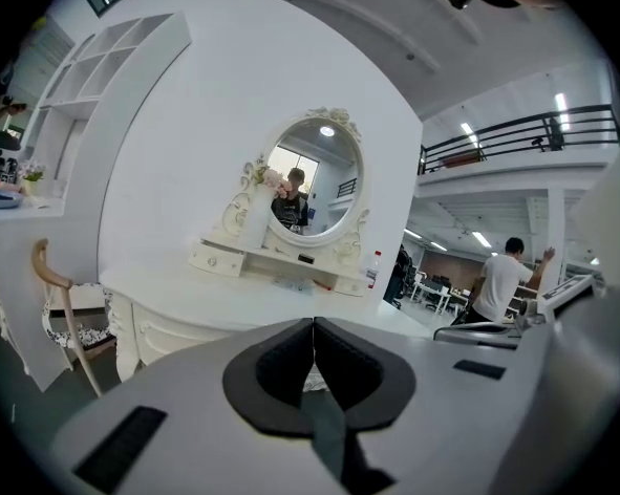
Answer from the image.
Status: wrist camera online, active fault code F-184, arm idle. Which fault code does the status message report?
The status message reports fault code F-184.

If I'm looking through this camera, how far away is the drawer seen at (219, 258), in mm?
Approx. 439mm

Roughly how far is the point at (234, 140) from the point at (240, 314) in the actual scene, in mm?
Approx. 675mm

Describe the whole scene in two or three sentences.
A wide-angle view shows a white dressing table with an ornate oval mirror, a vase of flowers and a bottle, with a person reflected in the mirror. On the left are a chair and white shelves. On the right, a person in a white top stands in a large open room with desks and an upper level with a dark railing.

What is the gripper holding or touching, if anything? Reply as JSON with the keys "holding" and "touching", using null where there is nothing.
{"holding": null, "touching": null}

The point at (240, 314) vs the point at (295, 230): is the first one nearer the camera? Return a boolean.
True

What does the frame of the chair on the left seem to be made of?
Light brown wood

